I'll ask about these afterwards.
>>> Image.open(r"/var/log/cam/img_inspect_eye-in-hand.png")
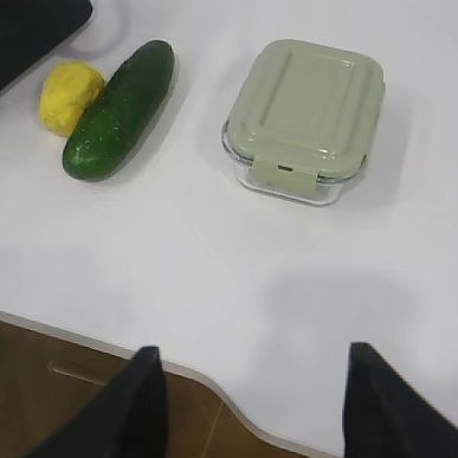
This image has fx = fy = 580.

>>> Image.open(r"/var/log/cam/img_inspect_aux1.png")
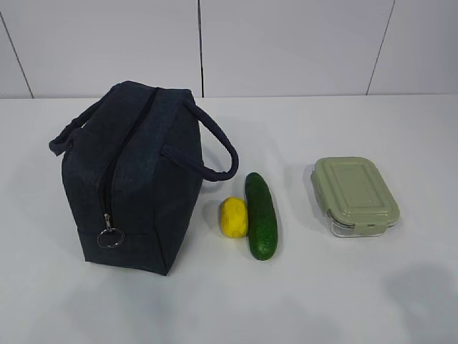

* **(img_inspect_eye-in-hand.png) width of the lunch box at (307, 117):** 109 mm
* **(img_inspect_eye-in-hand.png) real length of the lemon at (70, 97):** 62 mm
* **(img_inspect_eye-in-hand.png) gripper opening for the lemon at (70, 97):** 37 mm
